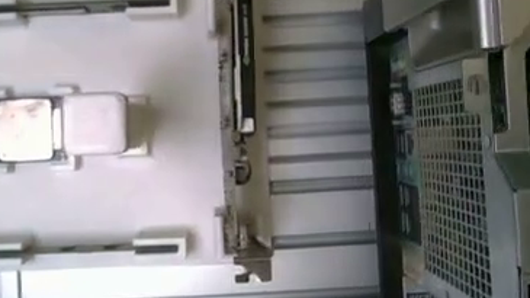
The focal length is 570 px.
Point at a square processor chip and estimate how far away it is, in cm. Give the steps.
Location: (25, 127)
Edges: (25, 98), (25, 162)
Size in the image = 162 - 98 = 64 px
Physical size ≈ 4.4 cm
Distance from the camera = focal length × physical size / size in the image = 570 × 4.4 / 64 = 39.2 cm
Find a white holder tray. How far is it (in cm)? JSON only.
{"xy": [106, 48], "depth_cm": 40.8}
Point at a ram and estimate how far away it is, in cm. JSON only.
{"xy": [241, 69], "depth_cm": 33.4}
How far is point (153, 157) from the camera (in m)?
0.40
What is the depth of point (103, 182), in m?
0.40
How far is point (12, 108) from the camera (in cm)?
39.3
